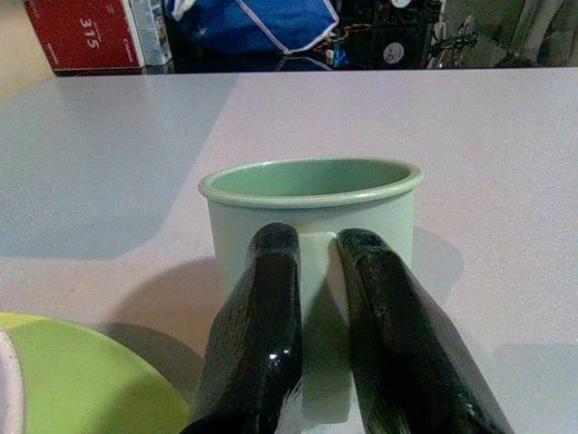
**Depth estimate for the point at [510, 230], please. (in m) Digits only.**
0.230

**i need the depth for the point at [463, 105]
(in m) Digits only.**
0.401

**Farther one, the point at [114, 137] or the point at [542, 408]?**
point at [114, 137]

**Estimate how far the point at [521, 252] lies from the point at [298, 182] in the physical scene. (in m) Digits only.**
0.138

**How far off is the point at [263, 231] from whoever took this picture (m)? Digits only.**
0.098

